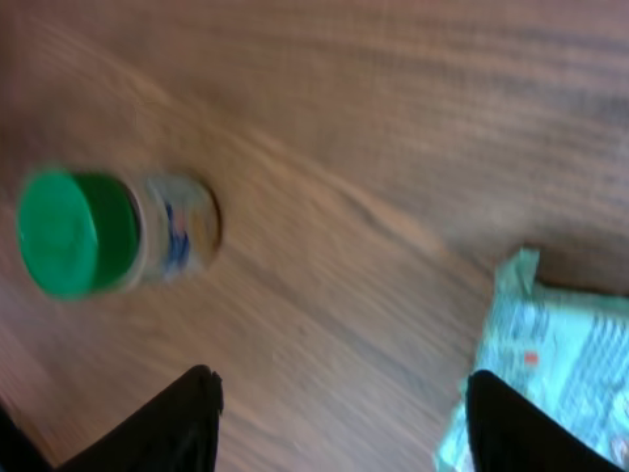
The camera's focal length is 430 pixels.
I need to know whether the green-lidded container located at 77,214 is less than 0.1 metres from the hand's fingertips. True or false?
False.

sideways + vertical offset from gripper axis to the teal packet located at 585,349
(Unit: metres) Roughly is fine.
0.09 metres to the right, 0.03 metres down.

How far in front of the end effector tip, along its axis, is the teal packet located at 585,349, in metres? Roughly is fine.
~0.05 metres.

